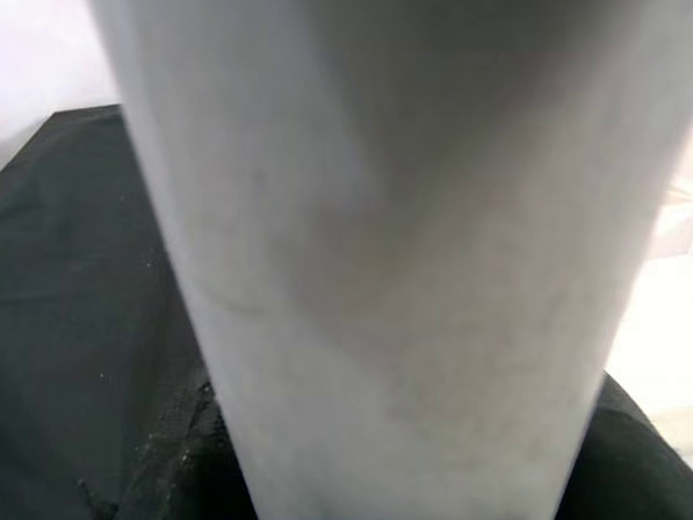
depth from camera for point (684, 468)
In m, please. 0.062 m
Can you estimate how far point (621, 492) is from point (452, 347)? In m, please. 0.032 m
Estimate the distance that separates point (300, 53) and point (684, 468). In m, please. 0.069 m
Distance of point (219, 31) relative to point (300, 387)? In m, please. 0.039 m
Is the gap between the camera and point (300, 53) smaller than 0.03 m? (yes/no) no
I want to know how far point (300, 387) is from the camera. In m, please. 0.056 m
